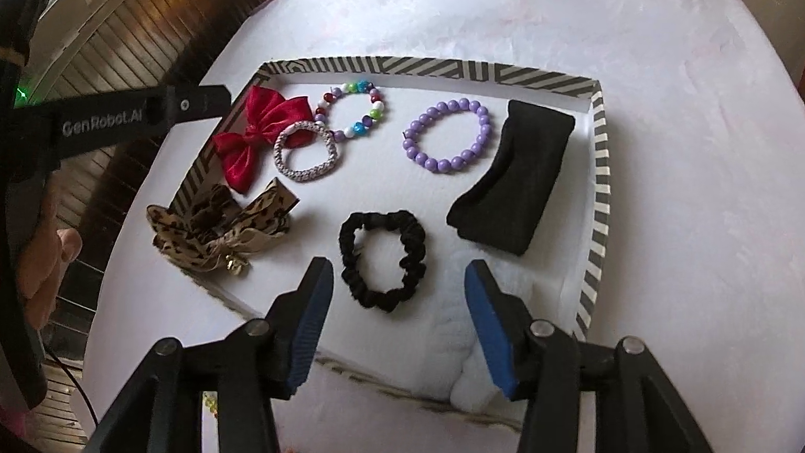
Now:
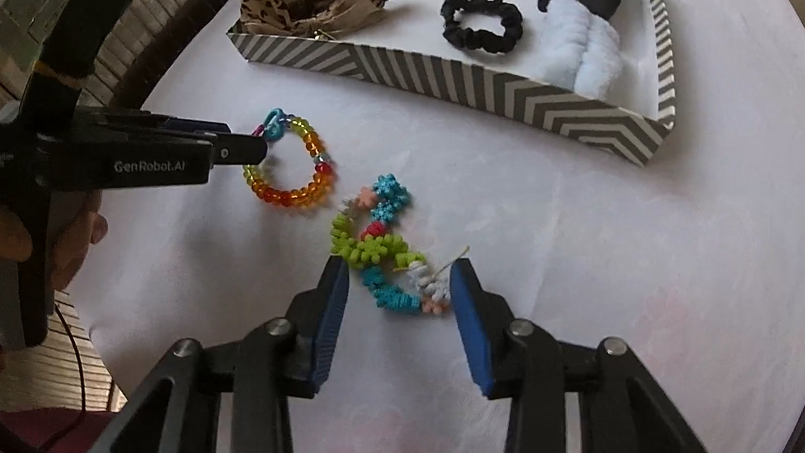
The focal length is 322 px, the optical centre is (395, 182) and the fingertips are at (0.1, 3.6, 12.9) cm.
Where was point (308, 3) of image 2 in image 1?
[217, 211]
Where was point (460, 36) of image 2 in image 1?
[356, 285]
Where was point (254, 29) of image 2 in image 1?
[170, 258]
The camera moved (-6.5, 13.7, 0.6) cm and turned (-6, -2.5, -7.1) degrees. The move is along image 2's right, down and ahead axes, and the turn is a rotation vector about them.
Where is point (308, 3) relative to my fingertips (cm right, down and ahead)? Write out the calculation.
Same point in image 1: (217, 211)
Lens distortion: too large to triangulate
Depth by eye ≈ 24.5 cm
Right of the camera ≈ -7.7 cm
Down from the camera ≈ -15.7 cm
Offset = (right, down, depth) - fingertips = (-7.7, -15.7, 24.5) - (0.1, 3.6, 12.9) = (-7.8, -19.3, 11.6) cm
Between the fingers? no
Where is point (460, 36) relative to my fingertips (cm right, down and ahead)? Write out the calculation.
Same point in image 1: (356, 285)
Lens distortion: too large to triangulate
Depth by eye ≈ 19.2 cm
Right of the camera ≈ 4.2 cm
Down from the camera ≈ -9.5 cm
Offset = (right, down, depth) - fingertips = (4.2, -9.5, 19.2) - (0.1, 3.6, 12.9) = (4.1, -13.1, 6.3) cm
Between the fingers? no
